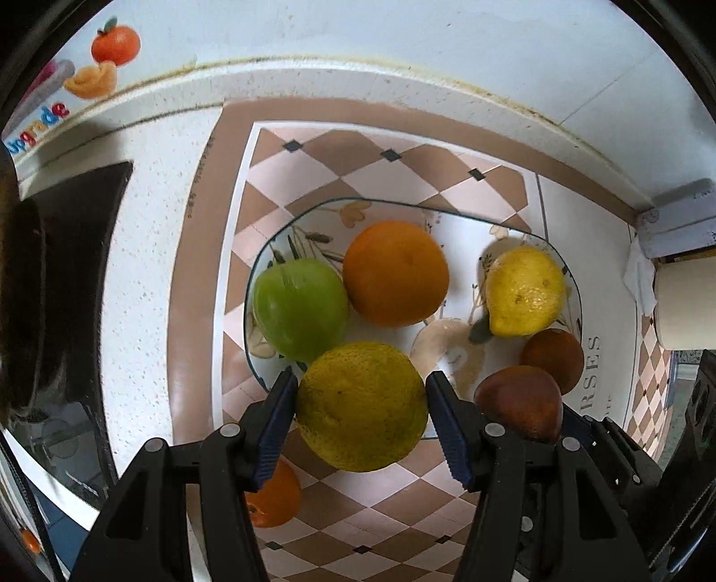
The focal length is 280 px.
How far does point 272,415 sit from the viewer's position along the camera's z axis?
85 millimetres

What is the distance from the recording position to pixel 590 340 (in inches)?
8.92

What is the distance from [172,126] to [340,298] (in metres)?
0.256

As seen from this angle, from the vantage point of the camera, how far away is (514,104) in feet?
0.604

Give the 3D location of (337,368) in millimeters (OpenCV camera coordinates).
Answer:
(-9, 25, 103)

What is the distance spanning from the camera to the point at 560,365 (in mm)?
155

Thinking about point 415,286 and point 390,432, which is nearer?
point 390,432

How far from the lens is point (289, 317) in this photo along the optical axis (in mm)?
132

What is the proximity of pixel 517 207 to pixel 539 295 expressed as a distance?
0.120 m

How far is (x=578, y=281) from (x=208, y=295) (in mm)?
354

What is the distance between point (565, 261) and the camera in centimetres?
22.7

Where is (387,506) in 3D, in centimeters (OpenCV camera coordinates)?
(2.4, 17.4, 18.8)

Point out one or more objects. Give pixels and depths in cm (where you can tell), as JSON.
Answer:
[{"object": "brown-orange fruit", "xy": [552, 358], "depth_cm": 15.8}, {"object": "yellow-green citrus", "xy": [361, 404], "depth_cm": 9.5}, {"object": "patterned plate", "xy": [456, 224], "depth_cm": 18.5}, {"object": "green apple", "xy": [300, 309], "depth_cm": 13.2}, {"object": "yellow lemon", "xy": [523, 291], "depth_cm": 15.2}, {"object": "black stove", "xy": [81, 277]}]

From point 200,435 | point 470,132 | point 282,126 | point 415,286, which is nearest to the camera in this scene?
point 415,286

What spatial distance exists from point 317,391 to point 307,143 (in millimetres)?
199

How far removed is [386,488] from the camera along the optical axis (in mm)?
189

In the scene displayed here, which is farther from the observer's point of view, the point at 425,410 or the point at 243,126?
the point at 243,126

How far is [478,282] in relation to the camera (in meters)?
0.202
